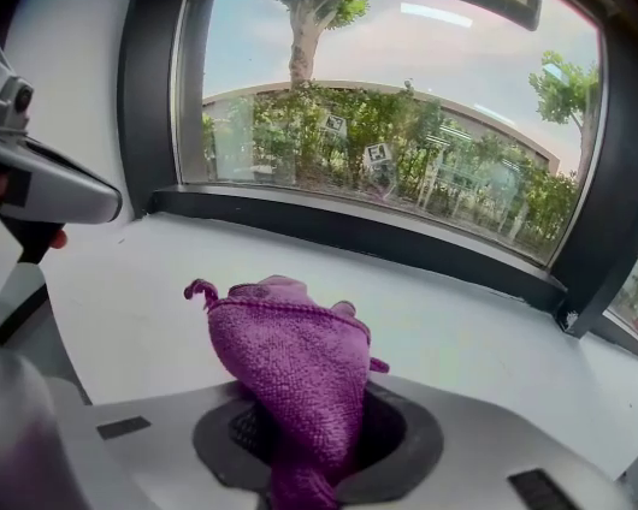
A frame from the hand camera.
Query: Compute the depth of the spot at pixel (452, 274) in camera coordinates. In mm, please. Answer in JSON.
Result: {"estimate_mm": 225}
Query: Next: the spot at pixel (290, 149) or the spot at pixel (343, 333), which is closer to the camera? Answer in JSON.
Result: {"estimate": "spot at pixel (343, 333)"}
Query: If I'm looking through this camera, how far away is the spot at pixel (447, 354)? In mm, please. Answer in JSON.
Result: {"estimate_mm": 130}
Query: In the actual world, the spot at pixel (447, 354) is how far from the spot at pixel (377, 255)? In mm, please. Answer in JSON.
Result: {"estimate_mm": 154}
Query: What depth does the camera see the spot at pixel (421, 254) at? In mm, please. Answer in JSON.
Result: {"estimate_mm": 229}
